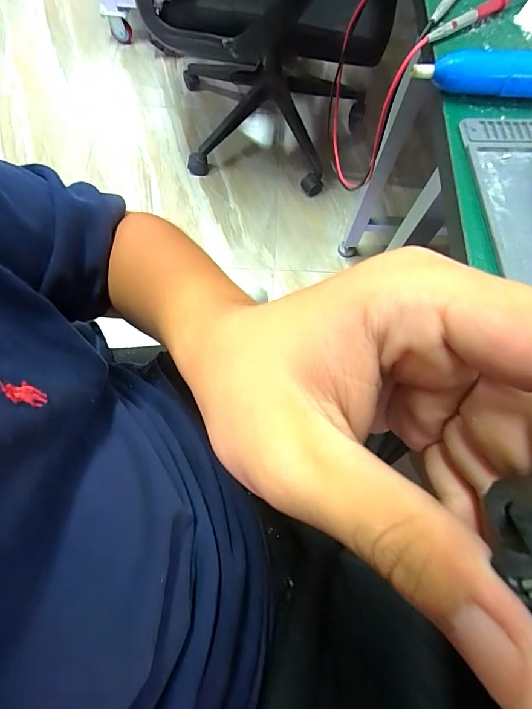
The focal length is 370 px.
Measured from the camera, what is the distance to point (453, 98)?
0.890ft

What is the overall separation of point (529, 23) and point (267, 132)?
3.561 feet

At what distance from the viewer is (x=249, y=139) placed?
4.153 ft

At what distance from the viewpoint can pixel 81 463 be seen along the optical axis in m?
0.245

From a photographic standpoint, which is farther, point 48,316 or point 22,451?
point 48,316

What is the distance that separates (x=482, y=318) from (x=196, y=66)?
1.513 m

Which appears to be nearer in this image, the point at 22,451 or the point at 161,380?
the point at 22,451

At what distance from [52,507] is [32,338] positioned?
0.097m

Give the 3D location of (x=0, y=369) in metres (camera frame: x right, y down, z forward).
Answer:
(-0.139, 0.007, 0.200)

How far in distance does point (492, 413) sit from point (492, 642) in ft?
0.143

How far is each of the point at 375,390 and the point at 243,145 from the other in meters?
1.339

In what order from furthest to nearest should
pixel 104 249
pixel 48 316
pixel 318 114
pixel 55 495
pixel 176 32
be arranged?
pixel 318 114 > pixel 176 32 > pixel 104 249 > pixel 48 316 > pixel 55 495

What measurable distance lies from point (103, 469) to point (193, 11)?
3.164ft

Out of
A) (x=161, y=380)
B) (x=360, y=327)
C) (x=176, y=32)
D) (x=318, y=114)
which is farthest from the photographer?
(x=318, y=114)

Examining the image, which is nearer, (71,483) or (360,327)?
(360,327)

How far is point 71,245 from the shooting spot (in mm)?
250

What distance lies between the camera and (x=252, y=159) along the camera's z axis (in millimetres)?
1221

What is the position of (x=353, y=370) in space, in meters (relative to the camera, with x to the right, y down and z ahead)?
(0.021, 0.003, 0.089)

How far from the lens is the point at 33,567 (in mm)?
198

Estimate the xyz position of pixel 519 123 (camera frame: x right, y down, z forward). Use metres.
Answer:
(0.191, -0.174, 0.264)

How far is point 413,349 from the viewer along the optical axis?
0.081m

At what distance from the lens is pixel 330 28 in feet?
2.302

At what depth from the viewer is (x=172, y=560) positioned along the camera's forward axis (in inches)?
10.18
